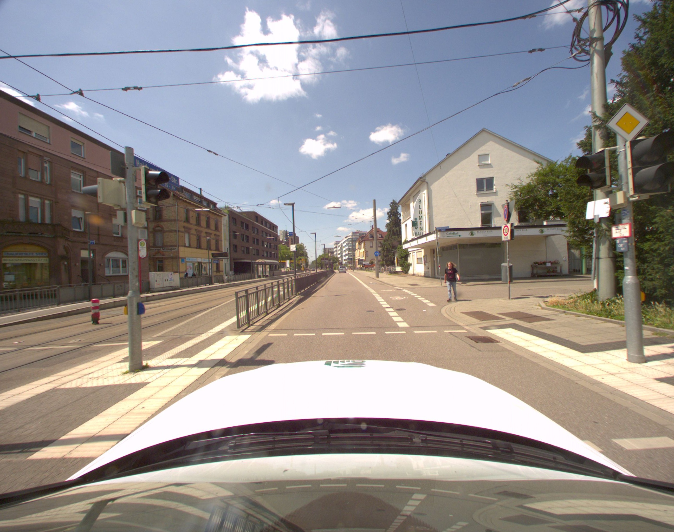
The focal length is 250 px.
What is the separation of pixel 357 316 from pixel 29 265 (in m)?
26.0

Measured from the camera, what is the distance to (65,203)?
2137 cm

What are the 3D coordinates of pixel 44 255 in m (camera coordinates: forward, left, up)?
(18.93, 22.29, 0.69)

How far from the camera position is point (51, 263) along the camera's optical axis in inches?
749

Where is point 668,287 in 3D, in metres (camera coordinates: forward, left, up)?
(5.42, -7.03, -0.48)

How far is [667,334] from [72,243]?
33786 millimetres

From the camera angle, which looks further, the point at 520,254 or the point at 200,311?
the point at 520,254

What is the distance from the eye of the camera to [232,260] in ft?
174

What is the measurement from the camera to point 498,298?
9.61 metres

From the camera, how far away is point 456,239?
19096mm

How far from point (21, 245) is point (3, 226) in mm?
1489

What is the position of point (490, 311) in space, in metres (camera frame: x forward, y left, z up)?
(7.51, -4.44, -1.38)

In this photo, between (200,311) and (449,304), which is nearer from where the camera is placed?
(449,304)

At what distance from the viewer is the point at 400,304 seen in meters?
9.41

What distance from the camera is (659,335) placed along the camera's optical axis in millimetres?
4360

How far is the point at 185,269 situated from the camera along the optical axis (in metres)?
37.4

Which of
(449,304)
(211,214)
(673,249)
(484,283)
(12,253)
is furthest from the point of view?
(211,214)

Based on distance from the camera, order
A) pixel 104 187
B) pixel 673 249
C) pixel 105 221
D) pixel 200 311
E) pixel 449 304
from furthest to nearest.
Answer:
pixel 105 221, pixel 200 311, pixel 449 304, pixel 673 249, pixel 104 187

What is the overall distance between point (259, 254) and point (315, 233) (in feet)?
168

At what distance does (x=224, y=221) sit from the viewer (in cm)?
5082

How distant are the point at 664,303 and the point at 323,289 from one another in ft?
46.3

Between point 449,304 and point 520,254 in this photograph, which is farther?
point 520,254

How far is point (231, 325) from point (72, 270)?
82.8ft
